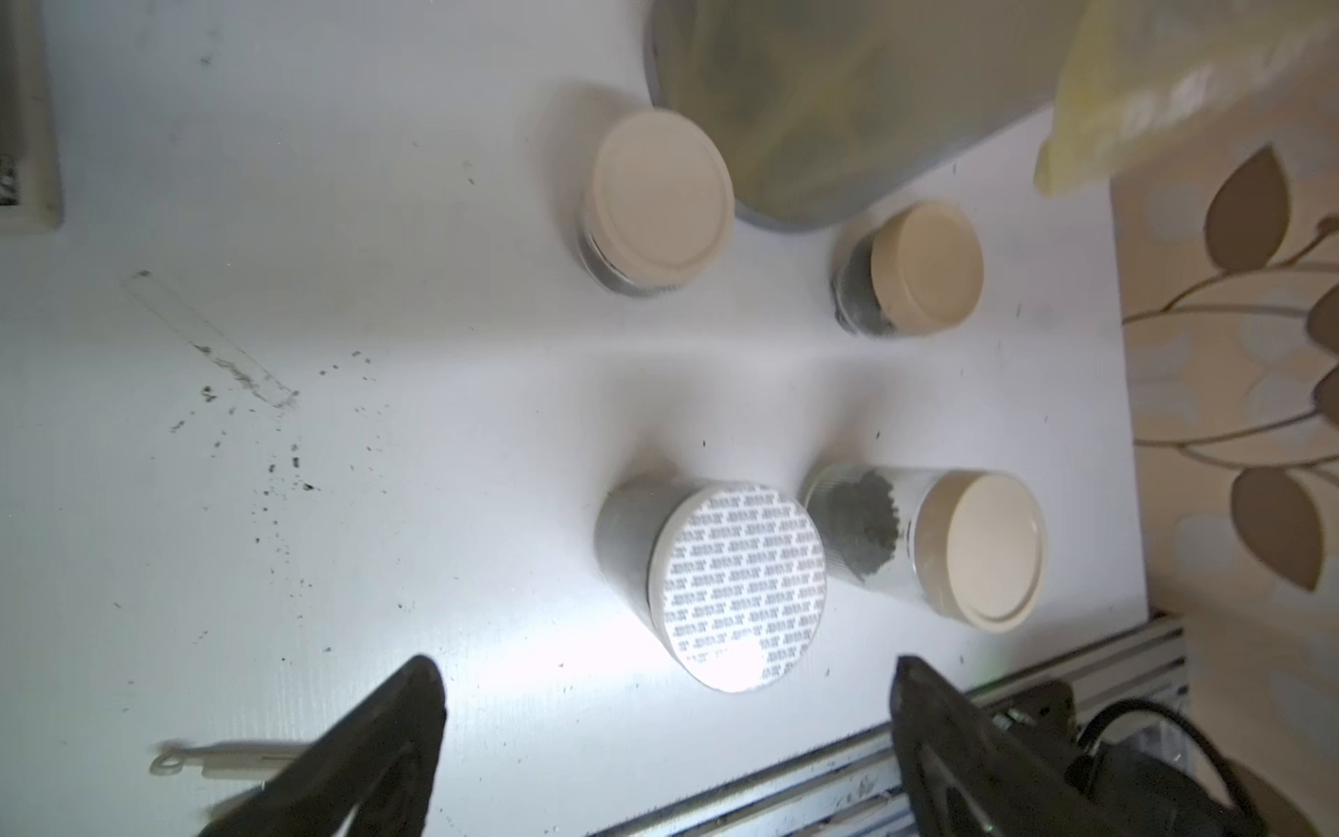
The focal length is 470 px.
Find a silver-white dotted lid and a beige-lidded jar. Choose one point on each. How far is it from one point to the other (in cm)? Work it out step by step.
Silver-white dotted lid: at (736, 585), depth ≈ 19.8 cm
Beige-lidded jar: at (657, 207), depth ≈ 23.9 cm
Offset in the image plane ≈ 17.0 cm
Depth offset = 23.9 - 19.8 = 4.1 cm
Straight-line distance = sqrt(offset in the image plane^2 + depth offset^2) = sqrt(17.0^2 + 4.1^2) = 17.5 cm
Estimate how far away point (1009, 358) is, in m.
0.446
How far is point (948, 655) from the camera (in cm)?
40.1
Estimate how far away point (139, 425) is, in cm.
22.4
